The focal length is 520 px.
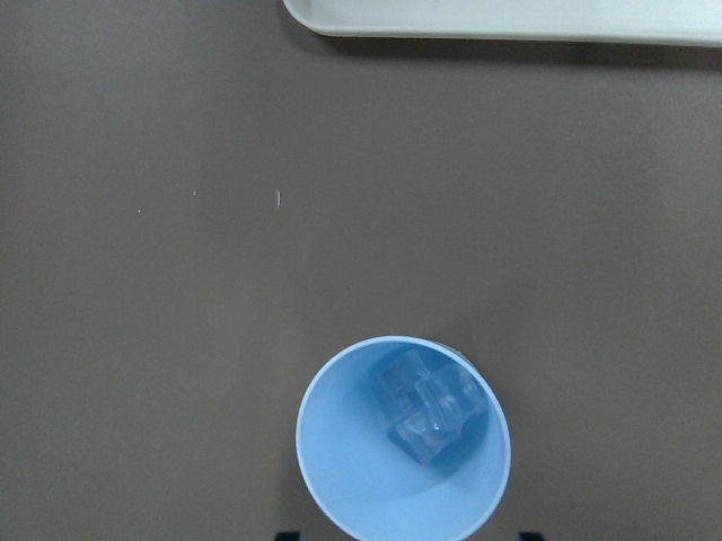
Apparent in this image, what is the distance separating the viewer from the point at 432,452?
0.818 ft

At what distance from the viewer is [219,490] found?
291 mm

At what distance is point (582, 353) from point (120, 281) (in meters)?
0.260

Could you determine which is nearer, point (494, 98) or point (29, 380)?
point (494, 98)

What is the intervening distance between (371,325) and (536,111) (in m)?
0.135

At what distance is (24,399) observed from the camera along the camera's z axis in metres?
0.327

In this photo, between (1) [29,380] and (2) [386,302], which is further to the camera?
(1) [29,380]

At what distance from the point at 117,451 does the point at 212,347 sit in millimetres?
88

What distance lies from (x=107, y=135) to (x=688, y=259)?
0.324 metres

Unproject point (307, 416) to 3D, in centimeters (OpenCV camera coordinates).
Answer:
(-2.1, 5.5, 19.6)

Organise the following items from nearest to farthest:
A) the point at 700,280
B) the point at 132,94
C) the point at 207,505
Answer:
1. the point at 700,280
2. the point at 207,505
3. the point at 132,94

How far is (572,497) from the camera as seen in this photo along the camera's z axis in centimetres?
24.6

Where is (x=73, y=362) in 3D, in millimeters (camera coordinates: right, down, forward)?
(-176, 57, 318)

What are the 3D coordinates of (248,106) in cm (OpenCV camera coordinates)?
(-6.4, -9.2, 29.5)

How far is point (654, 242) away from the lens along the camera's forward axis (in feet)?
0.792

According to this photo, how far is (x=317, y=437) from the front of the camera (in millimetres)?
203

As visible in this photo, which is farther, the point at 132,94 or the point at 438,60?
the point at 132,94

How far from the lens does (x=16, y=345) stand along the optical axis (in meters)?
0.330

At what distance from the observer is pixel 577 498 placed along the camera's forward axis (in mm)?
246

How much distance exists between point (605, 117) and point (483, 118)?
0.057 m

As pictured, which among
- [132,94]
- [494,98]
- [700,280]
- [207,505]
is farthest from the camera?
[132,94]

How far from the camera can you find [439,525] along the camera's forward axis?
0.624 feet

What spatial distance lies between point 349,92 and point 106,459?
0.256 m
